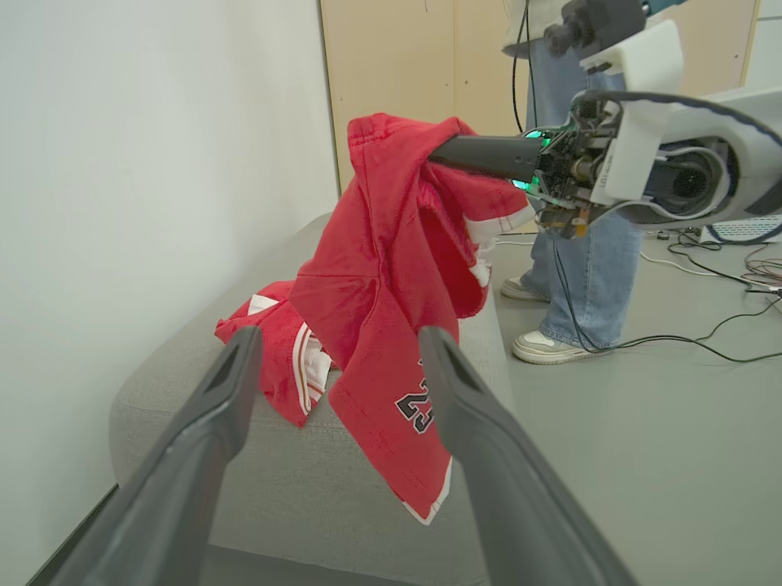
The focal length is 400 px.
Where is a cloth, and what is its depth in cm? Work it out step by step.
Position in the image: (393, 277)
Opposite edges: (297, 277), (457, 326)
Size in pixels = √((457 - 297)² + (326 - 277)²) = 167 px
Actual size ≈ 12.0 cm
Distance from the camera = focal length × actual size / size in pixels = 400 × 12.0 / 167 = 28.7 cm
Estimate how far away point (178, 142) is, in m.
0.961
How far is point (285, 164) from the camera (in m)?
1.545
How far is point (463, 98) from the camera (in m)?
2.130
